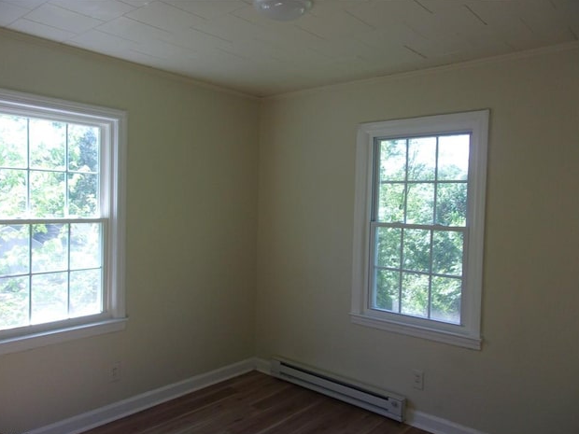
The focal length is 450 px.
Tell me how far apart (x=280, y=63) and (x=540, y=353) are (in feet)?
8.11

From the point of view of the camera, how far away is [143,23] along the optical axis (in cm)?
241

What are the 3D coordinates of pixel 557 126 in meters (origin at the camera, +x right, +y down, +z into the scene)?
(1.59, -0.54, 2.67)

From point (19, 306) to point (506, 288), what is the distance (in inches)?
120

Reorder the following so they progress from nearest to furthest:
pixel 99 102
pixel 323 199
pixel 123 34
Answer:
pixel 123 34
pixel 99 102
pixel 323 199

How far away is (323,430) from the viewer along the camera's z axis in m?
3.10

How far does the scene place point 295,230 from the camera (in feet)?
13.0

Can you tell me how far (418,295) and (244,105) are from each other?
2.21 meters

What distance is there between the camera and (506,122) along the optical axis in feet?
9.38

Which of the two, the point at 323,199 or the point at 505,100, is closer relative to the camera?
the point at 505,100

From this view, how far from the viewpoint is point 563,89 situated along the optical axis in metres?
2.65

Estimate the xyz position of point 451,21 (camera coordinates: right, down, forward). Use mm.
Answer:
(828, -998, 2309)

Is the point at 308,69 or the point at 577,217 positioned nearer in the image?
the point at 577,217

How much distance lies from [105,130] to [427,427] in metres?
3.05

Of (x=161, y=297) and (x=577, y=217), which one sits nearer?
(x=577, y=217)

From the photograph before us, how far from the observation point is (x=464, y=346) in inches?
118

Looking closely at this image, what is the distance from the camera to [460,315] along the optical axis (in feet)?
10.1

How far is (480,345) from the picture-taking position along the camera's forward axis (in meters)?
2.94

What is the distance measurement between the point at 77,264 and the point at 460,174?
2677 millimetres

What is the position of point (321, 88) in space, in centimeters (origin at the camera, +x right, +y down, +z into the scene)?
(27, -106, 372)

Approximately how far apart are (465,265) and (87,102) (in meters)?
2.75

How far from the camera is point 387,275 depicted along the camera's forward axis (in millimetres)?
3448

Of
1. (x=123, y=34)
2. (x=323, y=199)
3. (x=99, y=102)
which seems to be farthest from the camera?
(x=323, y=199)
